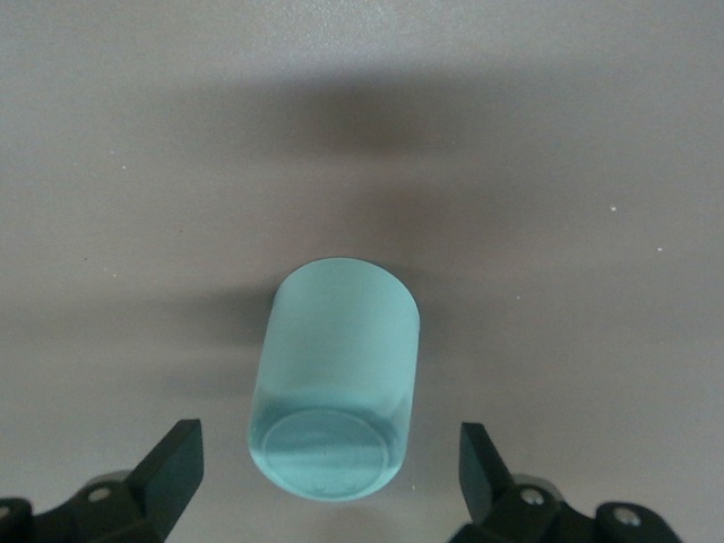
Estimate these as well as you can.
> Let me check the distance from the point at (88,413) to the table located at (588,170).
Around 30.2 centimetres.
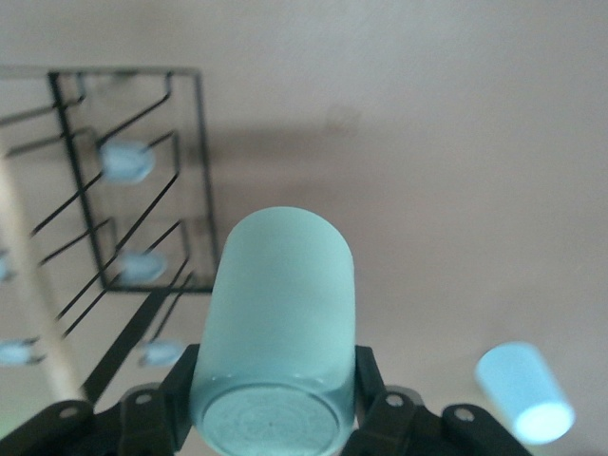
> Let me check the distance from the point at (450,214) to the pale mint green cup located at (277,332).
Around 29.8 centimetres.
